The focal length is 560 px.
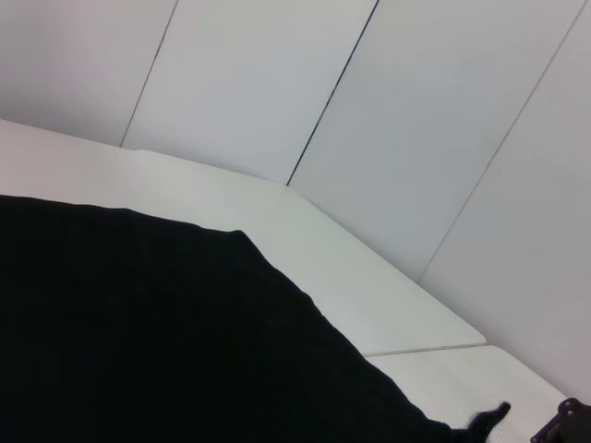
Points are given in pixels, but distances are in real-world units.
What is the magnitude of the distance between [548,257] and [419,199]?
0.835 ft

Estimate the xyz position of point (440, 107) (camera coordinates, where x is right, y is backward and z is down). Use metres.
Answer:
(0.284, -1.063, -0.221)

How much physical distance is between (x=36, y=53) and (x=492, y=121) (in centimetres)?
75.6

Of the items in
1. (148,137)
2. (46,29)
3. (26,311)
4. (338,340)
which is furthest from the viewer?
(148,137)

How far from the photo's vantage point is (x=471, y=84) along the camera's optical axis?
1028 mm

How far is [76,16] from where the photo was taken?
0.857m

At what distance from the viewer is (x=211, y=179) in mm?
1044

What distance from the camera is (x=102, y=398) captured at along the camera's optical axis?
1.340ft

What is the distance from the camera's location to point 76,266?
0.553m

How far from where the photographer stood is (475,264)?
1001 millimetres

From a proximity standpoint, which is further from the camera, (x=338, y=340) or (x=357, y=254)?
(x=357, y=254)

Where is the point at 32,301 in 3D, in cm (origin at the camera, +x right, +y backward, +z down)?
(-21.3, -47.2, 6.4)

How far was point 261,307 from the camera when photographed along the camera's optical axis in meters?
0.649

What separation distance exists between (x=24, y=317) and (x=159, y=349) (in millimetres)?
111

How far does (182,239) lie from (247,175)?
48.9 cm

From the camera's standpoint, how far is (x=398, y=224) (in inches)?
43.54

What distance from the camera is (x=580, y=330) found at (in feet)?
2.887

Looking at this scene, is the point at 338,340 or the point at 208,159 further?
the point at 208,159

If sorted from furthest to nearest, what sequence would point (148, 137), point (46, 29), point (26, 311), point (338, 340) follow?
point (148, 137) > point (46, 29) > point (338, 340) > point (26, 311)

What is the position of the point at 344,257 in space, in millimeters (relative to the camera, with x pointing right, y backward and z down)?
(99, -995, 57)

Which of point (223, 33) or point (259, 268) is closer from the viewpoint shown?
point (259, 268)

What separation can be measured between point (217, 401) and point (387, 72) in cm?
84.9
